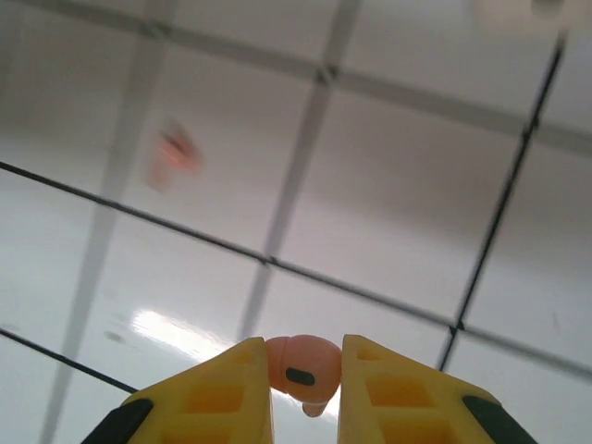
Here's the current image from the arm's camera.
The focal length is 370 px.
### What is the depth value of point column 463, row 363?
17.8 cm.

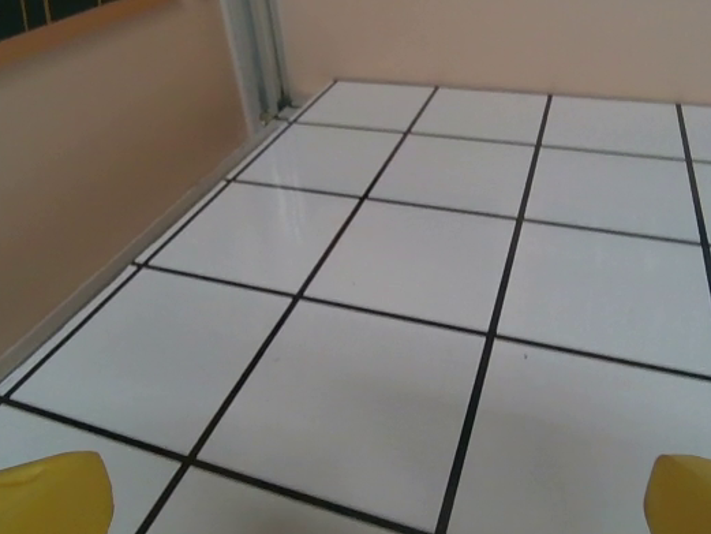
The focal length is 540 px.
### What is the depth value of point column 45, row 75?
33.1 cm.

